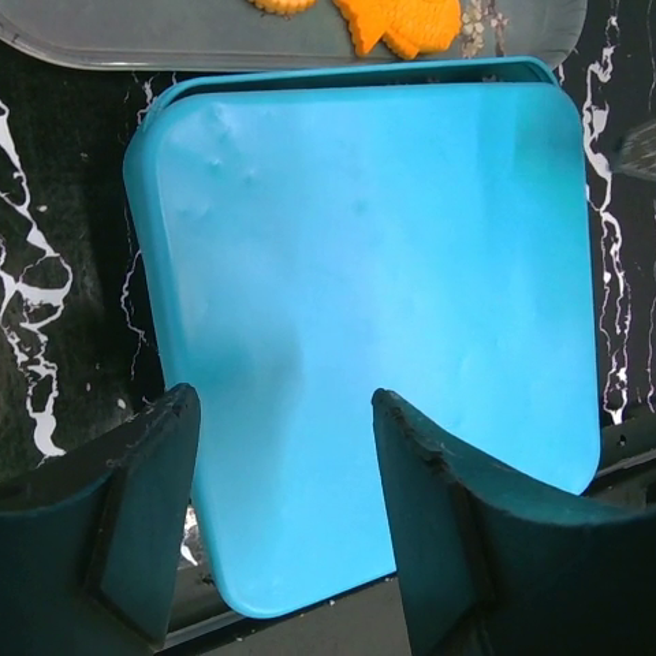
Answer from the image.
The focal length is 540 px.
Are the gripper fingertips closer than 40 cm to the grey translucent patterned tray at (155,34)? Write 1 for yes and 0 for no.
1
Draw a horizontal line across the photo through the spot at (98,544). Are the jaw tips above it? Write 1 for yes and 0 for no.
1
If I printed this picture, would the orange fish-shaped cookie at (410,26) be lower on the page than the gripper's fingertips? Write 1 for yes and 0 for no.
0
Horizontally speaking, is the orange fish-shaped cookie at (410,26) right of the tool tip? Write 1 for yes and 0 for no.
1
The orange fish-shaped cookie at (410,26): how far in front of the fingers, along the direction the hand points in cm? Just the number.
17.9
